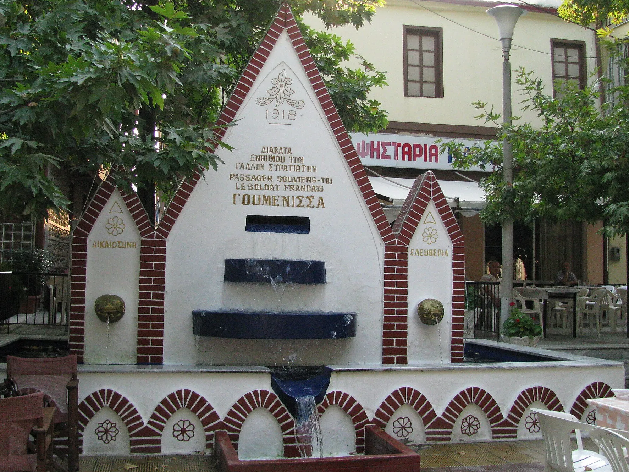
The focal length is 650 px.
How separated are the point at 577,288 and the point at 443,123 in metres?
5.92

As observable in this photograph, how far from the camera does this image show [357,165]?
8.07m

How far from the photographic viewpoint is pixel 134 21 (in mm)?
7714

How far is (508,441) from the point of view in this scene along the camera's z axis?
23.1 ft

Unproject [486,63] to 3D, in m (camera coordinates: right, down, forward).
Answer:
(4.73, -4.74, 17.94)

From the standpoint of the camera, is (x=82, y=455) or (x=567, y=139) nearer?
(x=82, y=455)

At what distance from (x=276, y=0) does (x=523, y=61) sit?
10455 mm

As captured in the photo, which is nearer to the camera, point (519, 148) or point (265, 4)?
point (265, 4)

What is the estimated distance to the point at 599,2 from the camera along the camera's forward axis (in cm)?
1345

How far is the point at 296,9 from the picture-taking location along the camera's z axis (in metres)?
10.7

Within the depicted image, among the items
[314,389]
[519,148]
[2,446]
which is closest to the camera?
[2,446]

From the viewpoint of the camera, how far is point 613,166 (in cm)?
995

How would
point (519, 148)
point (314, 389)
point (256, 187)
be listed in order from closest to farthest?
point (314, 389)
point (256, 187)
point (519, 148)

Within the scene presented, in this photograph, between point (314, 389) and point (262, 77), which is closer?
point (314, 389)

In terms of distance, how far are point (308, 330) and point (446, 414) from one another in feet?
5.60

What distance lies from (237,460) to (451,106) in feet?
45.9

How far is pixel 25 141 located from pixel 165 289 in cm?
272

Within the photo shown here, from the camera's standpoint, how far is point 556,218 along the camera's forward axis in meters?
12.0

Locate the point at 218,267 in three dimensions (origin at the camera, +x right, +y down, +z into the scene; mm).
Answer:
(-1123, 371, 7621)

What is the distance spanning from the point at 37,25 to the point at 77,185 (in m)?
14.2

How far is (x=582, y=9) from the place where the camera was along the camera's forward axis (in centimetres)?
1408

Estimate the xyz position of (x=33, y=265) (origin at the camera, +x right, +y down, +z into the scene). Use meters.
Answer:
(-5.90, 0.63, 13.62)

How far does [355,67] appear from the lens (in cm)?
1727
